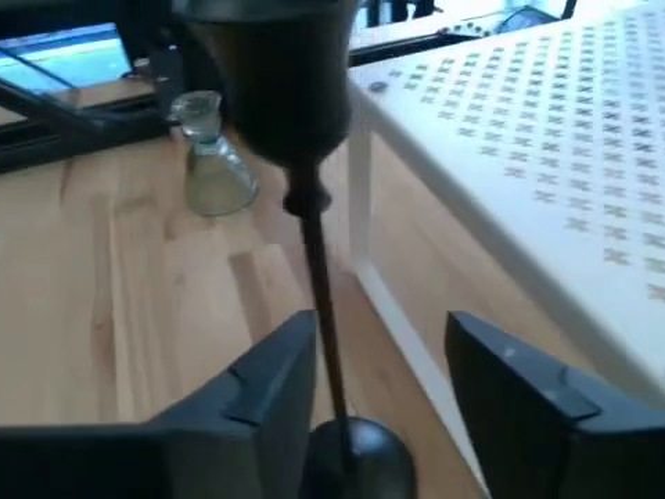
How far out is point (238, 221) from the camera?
1.282 ft

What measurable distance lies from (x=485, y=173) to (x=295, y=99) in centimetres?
10.9

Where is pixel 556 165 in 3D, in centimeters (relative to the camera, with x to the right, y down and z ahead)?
(8.4, -3.1, 16.5)

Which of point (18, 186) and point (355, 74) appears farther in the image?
point (18, 186)

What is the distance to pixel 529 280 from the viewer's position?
5.27 inches

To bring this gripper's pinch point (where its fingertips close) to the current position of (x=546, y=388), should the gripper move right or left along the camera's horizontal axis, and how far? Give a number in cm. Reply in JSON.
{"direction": "right", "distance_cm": 1.8}

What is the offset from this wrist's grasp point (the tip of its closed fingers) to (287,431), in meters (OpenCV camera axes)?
(-0.021, 0.011, -0.036)

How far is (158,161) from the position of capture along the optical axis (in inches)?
18.39

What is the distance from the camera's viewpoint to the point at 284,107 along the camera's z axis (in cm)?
7.5

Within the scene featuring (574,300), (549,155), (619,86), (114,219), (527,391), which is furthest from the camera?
(114,219)

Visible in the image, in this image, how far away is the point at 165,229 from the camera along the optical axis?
39.0cm

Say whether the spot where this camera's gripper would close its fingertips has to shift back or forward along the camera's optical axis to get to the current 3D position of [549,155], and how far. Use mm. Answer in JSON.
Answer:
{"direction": "forward", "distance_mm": 60}

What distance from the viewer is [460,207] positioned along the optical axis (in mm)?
159

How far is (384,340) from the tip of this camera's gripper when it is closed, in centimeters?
19.2

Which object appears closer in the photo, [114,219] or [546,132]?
[546,132]

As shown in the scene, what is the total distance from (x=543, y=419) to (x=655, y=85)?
0.212 m

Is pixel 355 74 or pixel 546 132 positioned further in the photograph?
pixel 355 74

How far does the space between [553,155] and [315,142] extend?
0.413 feet

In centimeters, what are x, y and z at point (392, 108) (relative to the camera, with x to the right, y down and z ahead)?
(2.7, -6.3, 20.1)

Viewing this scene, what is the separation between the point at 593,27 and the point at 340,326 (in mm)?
241

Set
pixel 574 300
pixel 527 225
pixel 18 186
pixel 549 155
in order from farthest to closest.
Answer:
pixel 18 186 → pixel 549 155 → pixel 527 225 → pixel 574 300

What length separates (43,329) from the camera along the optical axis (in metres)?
0.322

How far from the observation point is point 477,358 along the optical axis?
0.279 feet

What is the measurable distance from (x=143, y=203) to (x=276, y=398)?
0.396m

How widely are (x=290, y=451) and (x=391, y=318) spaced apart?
23.5 cm

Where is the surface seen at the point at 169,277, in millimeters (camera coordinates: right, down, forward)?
(-125, 22, 349)

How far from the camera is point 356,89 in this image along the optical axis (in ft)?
0.727
